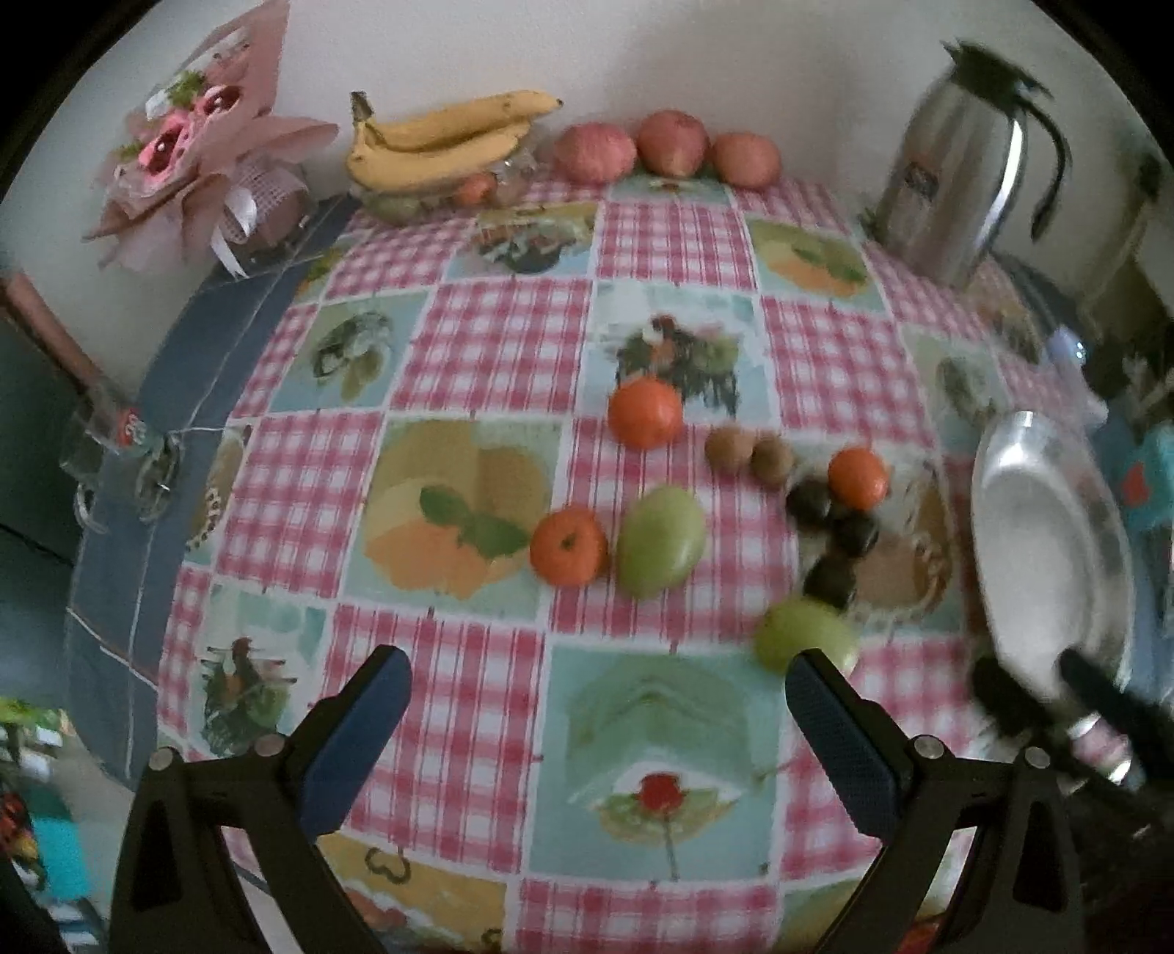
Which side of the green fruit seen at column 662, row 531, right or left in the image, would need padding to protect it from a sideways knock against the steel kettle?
Right

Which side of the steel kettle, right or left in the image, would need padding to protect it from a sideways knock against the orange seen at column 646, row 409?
Left

